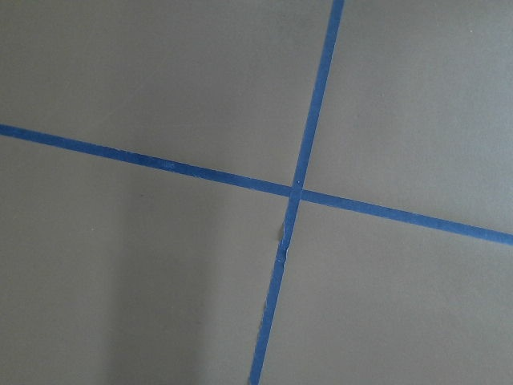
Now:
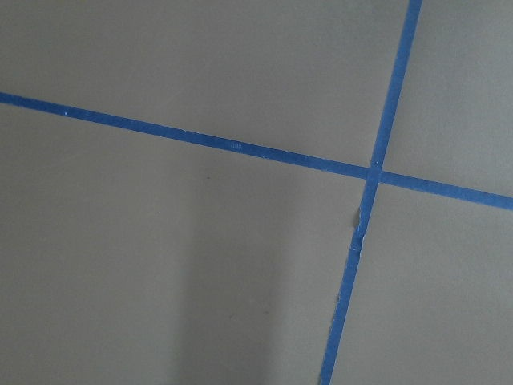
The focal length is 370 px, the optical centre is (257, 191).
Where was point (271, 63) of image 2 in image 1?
[202, 88]
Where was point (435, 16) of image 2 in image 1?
[347, 53]
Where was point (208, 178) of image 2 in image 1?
[141, 196]
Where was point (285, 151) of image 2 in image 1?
[216, 171]
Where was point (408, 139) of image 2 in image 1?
[325, 161]
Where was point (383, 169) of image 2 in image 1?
[304, 188]
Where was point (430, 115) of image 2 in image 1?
[344, 140]
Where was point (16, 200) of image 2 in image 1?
out of view
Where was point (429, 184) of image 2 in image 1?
[343, 201]
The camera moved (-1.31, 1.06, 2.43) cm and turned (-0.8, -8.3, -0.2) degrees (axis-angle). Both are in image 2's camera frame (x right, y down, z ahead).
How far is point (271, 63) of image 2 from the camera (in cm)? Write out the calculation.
In image 1: (202, 88)
Lens distortion: small
Without the rotation = (202, 88) rotated by (0.8, 8.3, 0.2) degrees = (256, 83)
Parallax in y = 83 - 63 = 20 px
Pixels from centre = 83 - 191 = -108 px
Depth = (focal length * move down - pixels from centre * move ahead) / parallax = (370 * 1.06 - (-108) * 2.43) / 20 = (392.2 - (-262.44)) / 20 = 654.64 / 20 = 32.7 cm
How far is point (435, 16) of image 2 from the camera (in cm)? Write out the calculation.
In image 1: (347, 53)
Lens distortion: small
Without the rotation = (347, 53) rotated by (0.8, 8.3, 0.2) degrees = (407, 41)
Parallax in x = 407 - 435 = -28 px
Pixels from centre = 407 - 257 = 150 px
Depth = (focal length * move right - pixels from centre * move ahead) / parallax = (370 * (-1.31) - 150 * 2.43) / (-28) = (-484.7 - 364.5) / (-28) = -849.2 / (-28) = 30.3 cm
